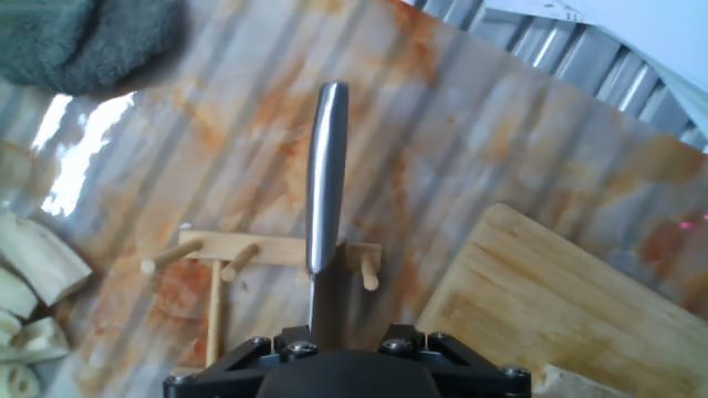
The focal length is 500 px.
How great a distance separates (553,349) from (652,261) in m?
0.111

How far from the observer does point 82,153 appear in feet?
1.285

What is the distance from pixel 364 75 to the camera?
0.395 metres

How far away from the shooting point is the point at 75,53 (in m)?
0.344

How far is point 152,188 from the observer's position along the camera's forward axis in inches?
15.56

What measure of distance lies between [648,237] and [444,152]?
0.182 m

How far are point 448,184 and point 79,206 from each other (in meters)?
0.292

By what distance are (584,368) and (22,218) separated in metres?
0.452

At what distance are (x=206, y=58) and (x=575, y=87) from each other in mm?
293

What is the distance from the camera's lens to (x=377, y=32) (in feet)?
1.289

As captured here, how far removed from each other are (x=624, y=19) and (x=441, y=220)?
8.37 inches

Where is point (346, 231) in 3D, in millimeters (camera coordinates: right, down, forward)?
(-8, 30, 402)

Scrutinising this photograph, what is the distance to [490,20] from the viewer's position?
39.7 centimetres

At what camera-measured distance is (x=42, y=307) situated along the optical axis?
1.301 feet

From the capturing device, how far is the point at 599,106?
1.319ft

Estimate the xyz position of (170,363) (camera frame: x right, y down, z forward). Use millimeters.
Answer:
(-149, 135, 403)

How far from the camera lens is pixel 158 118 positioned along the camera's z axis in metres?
0.392

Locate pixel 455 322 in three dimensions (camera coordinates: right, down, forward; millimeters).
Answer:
(77, 100, 391)
